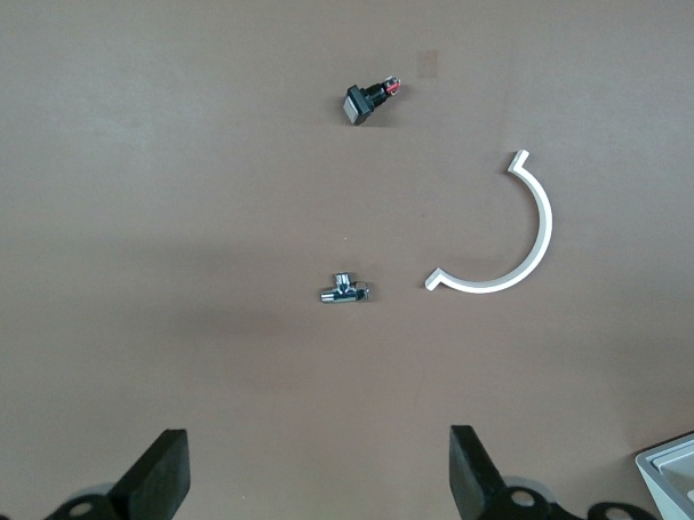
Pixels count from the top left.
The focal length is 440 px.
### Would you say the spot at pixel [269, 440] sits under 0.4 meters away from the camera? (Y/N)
N

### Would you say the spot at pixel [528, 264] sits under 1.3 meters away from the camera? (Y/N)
Y

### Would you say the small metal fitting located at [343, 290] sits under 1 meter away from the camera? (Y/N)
Y

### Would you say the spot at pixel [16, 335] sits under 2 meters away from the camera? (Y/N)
Y

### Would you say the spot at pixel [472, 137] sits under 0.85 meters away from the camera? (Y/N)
Y

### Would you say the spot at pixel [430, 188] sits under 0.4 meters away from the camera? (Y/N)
N

